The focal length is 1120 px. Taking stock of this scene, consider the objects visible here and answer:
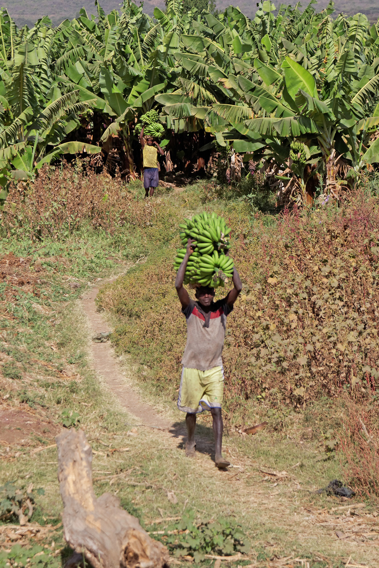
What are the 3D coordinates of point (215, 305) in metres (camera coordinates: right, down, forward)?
(0.25, 0.21, 10.86)

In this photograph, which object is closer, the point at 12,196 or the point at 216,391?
the point at 216,391

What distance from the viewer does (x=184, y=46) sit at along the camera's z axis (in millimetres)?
35000

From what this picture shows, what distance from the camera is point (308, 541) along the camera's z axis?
8.67m

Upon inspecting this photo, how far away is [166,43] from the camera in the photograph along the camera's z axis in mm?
33312

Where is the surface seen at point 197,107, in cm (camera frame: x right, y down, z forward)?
(22, -479, 3037)

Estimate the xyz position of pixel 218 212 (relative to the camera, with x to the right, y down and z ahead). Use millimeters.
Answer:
(736, -1796, 28203)

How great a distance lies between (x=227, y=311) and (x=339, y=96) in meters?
13.0

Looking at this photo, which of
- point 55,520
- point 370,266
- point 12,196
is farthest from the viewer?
point 12,196

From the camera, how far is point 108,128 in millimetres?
33031

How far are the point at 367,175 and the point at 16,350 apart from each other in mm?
11818

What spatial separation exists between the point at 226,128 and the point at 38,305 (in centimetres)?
1122

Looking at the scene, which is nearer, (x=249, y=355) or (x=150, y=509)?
(x=150, y=509)

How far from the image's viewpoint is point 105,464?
10773 millimetres

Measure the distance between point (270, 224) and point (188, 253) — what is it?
1483 centimetres

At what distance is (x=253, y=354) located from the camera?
49.7 ft

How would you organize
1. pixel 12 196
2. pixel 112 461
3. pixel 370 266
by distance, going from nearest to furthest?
pixel 112 461 < pixel 370 266 < pixel 12 196

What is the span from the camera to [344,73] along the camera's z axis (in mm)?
23203

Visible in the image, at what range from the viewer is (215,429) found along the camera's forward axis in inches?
432

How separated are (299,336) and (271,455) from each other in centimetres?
289

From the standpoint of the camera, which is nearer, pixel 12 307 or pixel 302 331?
pixel 302 331

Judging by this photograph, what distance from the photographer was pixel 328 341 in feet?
45.8

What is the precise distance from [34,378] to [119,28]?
22.6m
